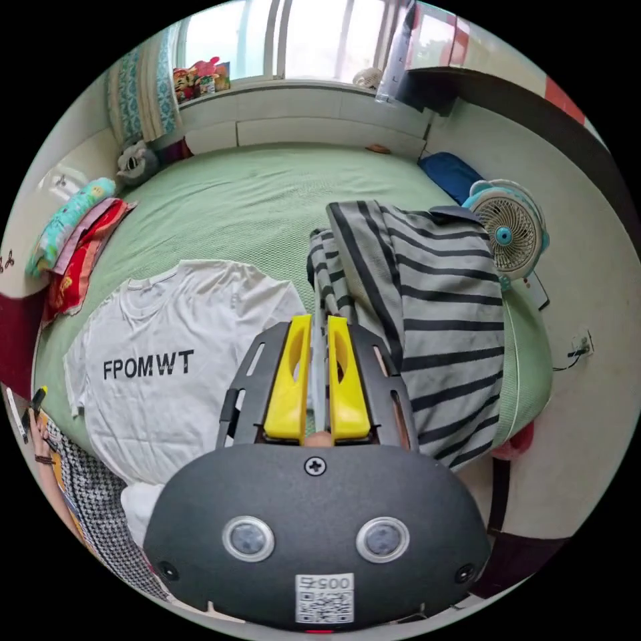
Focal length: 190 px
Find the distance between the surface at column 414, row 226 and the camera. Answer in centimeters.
I'd estimate 23.0 centimeters.
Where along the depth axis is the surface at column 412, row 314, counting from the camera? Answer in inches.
7.0 inches, roughly.
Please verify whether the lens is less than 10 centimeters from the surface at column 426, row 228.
No.
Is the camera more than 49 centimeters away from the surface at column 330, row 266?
No.
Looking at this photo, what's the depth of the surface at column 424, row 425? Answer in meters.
About 0.147 meters.
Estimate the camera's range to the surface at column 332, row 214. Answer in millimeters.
About 206 millimeters.
